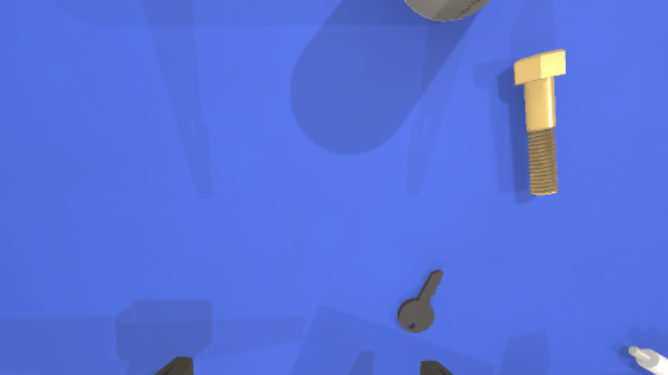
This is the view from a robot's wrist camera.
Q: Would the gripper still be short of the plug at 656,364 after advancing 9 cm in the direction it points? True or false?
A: False
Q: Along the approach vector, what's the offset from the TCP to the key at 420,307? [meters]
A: 0.045 m
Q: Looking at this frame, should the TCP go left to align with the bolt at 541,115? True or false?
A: False
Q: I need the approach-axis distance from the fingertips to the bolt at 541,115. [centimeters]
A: 3.2 cm
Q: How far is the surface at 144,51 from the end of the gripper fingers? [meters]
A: 0.168 m
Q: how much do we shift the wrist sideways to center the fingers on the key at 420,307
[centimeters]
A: 6.4 cm right
